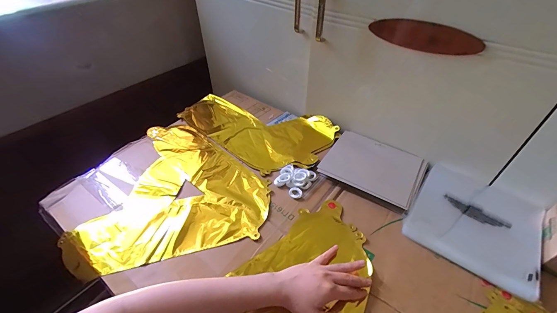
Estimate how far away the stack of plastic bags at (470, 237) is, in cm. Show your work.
Endpoints: (402, 222), (540, 292)
True span ≈ 29.3 cm
Span in pixels = √((540 − 402)² + (292 − 222)²) = 155 px
Focal length ≈ 270 px
Depth = focal length × true span ÷ span in pixels = 270 × 29.3 ÷ 155 = 51.0 cm
